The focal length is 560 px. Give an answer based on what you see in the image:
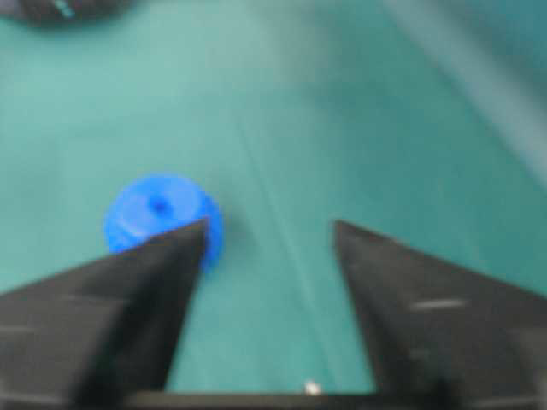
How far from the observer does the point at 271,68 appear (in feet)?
1.879

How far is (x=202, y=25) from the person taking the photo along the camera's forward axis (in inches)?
24.84

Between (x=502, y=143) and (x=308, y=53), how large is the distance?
22.0 centimetres

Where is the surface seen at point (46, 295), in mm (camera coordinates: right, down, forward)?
(-38, 14, 96)

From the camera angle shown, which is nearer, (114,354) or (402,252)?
(114,354)

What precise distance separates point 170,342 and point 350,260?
4.9 cm

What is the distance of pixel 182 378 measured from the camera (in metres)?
0.338

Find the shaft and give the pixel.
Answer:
[312, 389]

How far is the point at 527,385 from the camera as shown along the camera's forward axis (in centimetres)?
7.9

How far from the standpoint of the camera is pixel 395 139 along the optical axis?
19.52 inches

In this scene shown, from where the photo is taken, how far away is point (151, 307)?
0.357 ft

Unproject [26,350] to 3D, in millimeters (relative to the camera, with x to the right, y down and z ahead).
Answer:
(-35, 20, 80)

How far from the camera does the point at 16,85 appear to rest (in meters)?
0.549

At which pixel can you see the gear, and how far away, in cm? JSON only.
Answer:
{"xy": [155, 209], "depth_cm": 38.4}

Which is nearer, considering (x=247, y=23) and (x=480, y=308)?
(x=480, y=308)

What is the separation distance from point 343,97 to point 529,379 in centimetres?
48.1

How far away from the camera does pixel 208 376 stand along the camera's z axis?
0.339 meters

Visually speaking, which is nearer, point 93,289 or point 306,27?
point 93,289

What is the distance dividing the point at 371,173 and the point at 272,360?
0.191 meters
